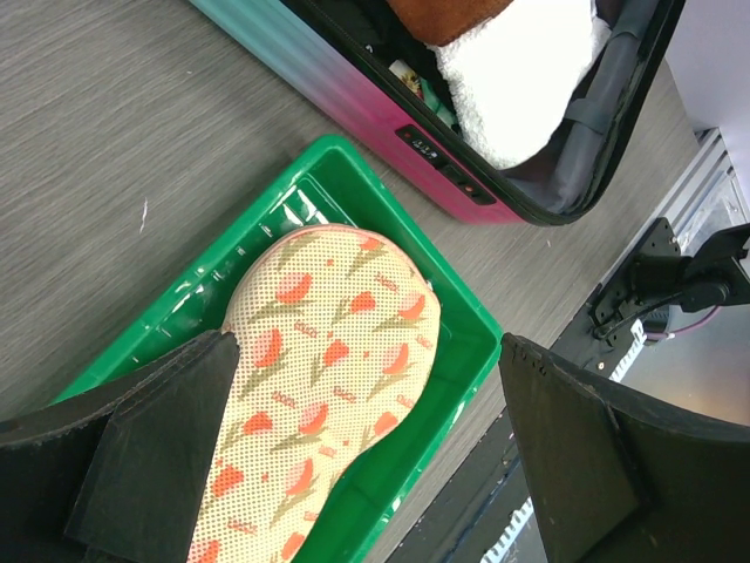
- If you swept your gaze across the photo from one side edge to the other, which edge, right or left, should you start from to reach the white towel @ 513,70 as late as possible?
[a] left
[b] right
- a
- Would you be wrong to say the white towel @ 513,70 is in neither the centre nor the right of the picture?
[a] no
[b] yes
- b
